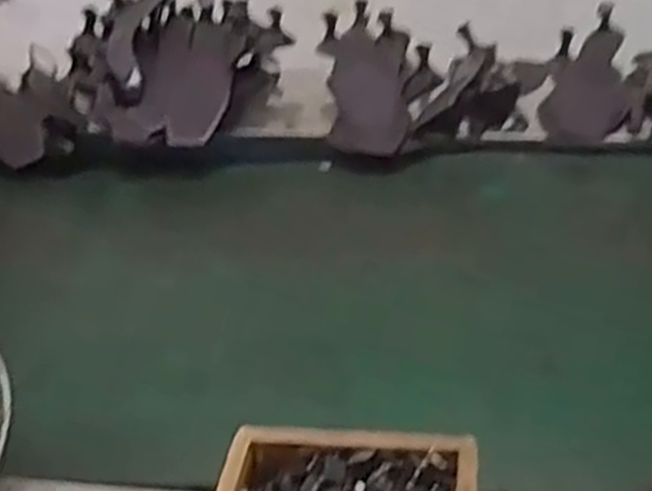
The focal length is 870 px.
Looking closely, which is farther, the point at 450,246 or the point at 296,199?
the point at 296,199

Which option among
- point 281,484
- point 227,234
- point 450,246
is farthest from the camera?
point 227,234

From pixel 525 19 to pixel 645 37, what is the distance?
0.262 metres

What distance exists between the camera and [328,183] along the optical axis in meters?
1.078

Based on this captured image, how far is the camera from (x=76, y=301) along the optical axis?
3.179 feet

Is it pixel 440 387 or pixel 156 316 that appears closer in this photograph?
pixel 440 387

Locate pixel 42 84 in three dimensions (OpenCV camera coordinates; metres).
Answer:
(-0.398, -0.223, 1.278)

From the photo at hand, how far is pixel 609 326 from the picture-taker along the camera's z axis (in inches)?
31.28

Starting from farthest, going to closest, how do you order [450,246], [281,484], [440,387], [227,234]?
[227,234], [450,246], [440,387], [281,484]

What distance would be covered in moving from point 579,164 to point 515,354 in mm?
339

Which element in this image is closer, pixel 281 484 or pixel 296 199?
pixel 281 484

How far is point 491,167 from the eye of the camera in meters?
1.045

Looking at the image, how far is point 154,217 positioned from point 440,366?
1.435 ft

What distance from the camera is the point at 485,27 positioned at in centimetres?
199.4

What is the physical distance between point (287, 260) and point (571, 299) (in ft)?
1.058

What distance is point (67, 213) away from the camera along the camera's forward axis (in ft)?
3.656

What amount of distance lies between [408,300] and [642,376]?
251mm

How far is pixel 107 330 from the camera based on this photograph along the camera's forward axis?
93.7cm

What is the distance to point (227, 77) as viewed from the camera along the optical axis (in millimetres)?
1168

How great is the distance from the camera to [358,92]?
1.133 meters

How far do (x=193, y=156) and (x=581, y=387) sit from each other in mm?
603

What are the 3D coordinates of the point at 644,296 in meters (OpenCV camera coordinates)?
(0.301, 0.048, 0.808)

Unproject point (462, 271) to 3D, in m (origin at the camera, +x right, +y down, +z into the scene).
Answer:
(0.144, 0.028, 0.909)
